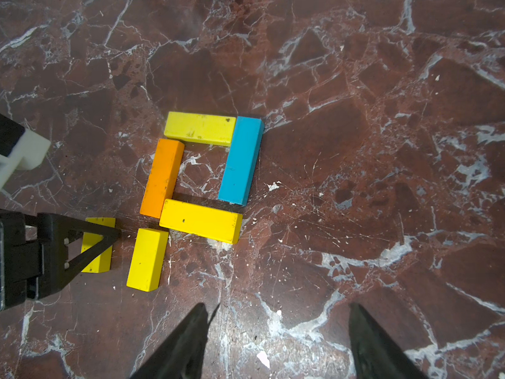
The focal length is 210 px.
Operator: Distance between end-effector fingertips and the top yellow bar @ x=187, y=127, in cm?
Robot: 22.5 centimetres
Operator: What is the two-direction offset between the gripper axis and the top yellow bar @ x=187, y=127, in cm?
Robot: left by 10.7 centimetres, up by 3.7 centimetres
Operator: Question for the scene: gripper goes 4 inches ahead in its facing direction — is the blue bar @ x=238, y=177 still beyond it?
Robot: yes
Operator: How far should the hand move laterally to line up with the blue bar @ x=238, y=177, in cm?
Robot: left by 4.3 centimetres
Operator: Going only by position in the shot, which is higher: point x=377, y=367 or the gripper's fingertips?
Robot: the gripper's fingertips
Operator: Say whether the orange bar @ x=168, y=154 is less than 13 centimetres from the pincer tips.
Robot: no
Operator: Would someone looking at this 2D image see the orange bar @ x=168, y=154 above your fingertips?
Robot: yes
